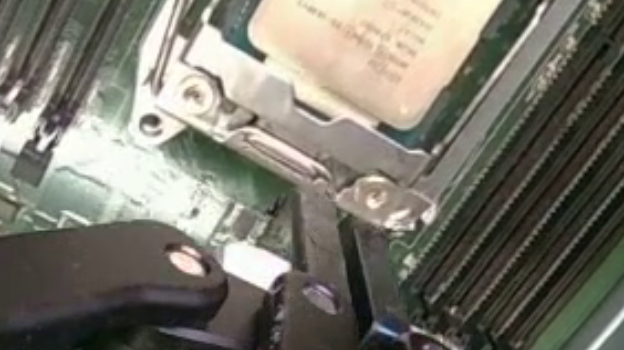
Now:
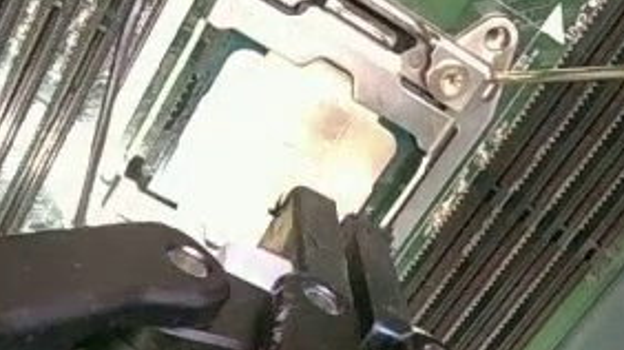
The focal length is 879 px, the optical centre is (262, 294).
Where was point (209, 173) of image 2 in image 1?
[301, 21]
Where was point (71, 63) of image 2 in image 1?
out of view
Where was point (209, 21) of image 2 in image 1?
out of view
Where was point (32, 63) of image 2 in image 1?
out of view
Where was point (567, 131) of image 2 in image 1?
out of view
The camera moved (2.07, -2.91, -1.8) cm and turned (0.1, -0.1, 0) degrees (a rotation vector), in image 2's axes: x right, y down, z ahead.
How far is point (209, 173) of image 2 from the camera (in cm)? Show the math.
Same point in image 1: (301, 21)
Lens distortion: small
Without the rotation = (301, 21) rotated by (-0.1, 0.1, 0) degrees = (303, 23)
Parallax in y = 23 − 173 = -150 px
Pixels from centre = 23 − 294 = -271 px
Depth = (focal length × move down − pixels from centre × move ahead) ÷ parallax = (879 × (-2.91) − (-271) × (-1.8)) ÷ (-150) = (-2557.89 − 487.8) ÷ (-150) = -3045.69 ÷ (-150) = 20.3 cm
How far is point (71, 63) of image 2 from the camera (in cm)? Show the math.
Same point in image 1: out of view, so can't triangulate
Estimated depth ≈ 19.4 cm
